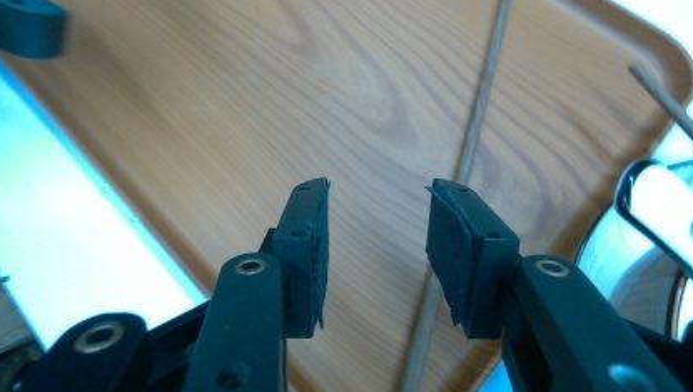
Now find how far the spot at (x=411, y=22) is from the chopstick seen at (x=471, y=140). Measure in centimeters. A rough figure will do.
8 cm
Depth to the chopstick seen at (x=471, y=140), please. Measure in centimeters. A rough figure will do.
18 cm
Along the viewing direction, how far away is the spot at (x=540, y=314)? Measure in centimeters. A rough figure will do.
6 cm
